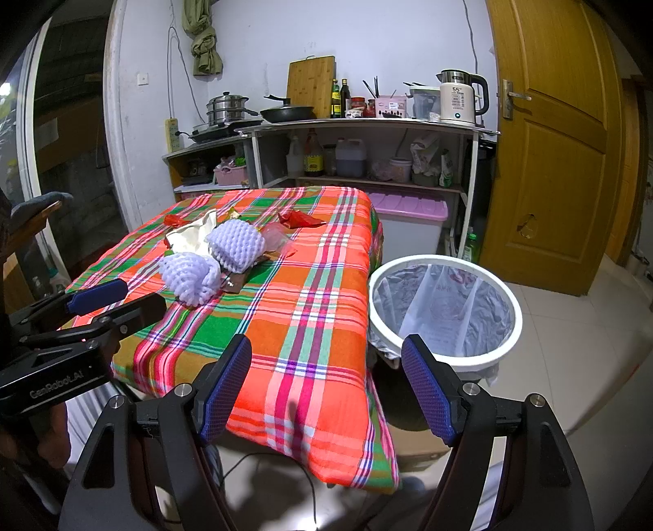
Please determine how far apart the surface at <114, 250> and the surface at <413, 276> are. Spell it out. Sixty-six centimetres
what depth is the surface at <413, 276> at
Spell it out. Forty-three centimetres
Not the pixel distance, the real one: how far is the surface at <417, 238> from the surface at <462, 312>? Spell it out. Seventy-two centimetres
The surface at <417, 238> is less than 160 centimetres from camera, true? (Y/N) Y
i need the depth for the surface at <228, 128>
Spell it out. One hundred eight centimetres
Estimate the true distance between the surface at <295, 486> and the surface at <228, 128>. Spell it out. One hundred forty-nine centimetres
